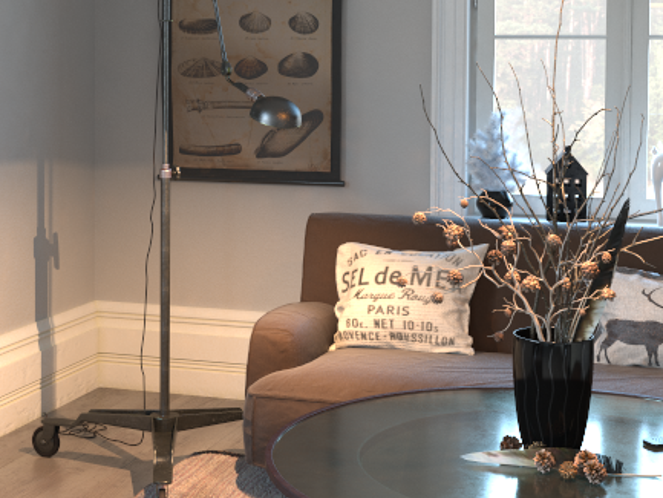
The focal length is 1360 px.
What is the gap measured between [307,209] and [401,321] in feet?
3.57

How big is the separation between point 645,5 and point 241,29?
1.56 meters

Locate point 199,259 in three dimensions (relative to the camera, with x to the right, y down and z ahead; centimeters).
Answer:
(-54, 4, 555)

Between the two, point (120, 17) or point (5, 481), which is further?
point (120, 17)

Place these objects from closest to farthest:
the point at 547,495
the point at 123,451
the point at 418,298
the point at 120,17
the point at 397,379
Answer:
the point at 547,495 → the point at 397,379 → the point at 418,298 → the point at 123,451 → the point at 120,17

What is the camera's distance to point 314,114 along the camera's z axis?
5293 millimetres

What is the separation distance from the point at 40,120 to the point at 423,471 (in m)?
2.73

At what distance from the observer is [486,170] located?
507 cm

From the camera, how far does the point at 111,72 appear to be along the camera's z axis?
5.56m

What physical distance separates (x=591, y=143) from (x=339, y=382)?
1590 mm

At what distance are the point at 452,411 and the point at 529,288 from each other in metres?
0.59

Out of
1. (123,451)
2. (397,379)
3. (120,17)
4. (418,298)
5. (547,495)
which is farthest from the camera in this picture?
(120,17)

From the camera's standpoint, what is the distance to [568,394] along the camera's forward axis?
301 centimetres

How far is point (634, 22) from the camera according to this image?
4985mm

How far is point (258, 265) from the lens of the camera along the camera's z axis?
216 inches

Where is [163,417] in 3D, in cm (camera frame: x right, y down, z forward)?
(-55, 54, 446)

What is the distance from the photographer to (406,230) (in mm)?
4677

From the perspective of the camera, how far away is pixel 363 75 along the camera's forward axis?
5261mm

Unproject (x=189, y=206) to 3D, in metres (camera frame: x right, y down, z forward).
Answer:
(-0.58, -0.18, 5.54)

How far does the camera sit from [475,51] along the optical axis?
5.19m

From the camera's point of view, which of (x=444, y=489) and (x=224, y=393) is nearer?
(x=444, y=489)

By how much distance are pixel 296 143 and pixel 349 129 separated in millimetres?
219
